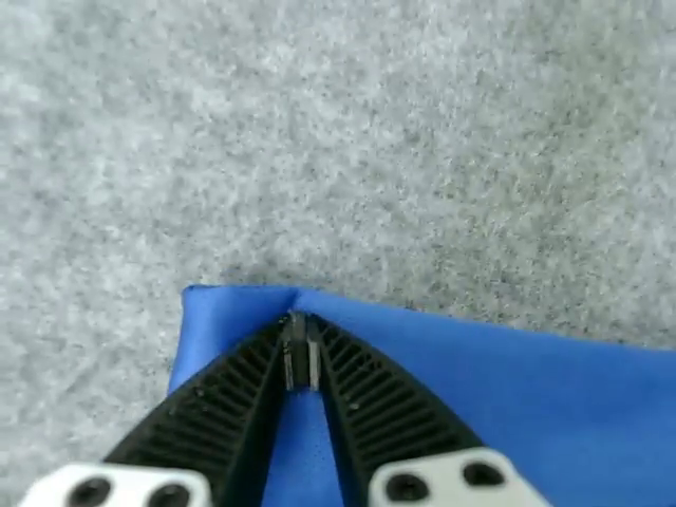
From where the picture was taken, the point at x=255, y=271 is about 4.8 inches away.
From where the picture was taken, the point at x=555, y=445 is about 4.9 inches away.
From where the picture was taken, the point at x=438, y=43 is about 4.8 inches away.
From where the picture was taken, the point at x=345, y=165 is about 4.8 inches away.
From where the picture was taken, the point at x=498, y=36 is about 4.8 inches away.
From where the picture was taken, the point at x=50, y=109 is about 4.4 inches away.
